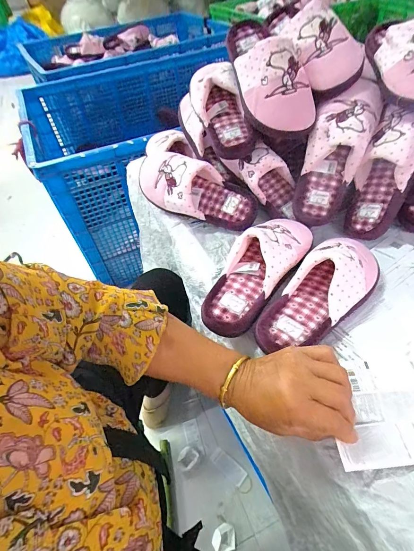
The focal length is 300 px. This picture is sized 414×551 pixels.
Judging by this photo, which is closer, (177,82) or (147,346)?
(147,346)

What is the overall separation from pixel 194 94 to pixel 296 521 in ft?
2.63

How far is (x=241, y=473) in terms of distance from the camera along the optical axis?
744mm

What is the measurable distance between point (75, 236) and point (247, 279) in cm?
67.8

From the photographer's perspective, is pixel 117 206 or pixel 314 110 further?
pixel 117 206

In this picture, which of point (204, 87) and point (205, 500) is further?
point (205, 500)

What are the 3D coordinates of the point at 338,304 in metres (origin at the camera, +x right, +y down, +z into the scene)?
(0.169, 0.038, 0.385)

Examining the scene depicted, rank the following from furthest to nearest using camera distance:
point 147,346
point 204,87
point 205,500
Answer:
1. point 205,500
2. point 204,87
3. point 147,346

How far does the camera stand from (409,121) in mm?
448

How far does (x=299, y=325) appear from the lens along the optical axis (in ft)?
1.26

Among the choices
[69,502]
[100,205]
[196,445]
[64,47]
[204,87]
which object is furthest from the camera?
[64,47]

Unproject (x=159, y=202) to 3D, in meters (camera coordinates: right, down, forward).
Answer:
(-0.089, -0.139, 0.567)

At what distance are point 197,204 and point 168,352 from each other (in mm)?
324

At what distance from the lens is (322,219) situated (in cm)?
51.1

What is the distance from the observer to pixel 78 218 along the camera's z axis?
34.52 inches

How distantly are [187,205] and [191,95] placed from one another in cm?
24.5

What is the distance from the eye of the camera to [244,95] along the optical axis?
49.0cm

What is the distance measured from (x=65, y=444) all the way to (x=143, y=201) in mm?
521

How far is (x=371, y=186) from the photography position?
51.0cm

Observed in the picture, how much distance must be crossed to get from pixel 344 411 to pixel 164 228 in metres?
0.43

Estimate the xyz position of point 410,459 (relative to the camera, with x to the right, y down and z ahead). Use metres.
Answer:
(0.205, 0.186, 0.301)

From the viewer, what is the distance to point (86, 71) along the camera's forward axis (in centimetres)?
119.0

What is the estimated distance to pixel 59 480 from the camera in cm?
20.2
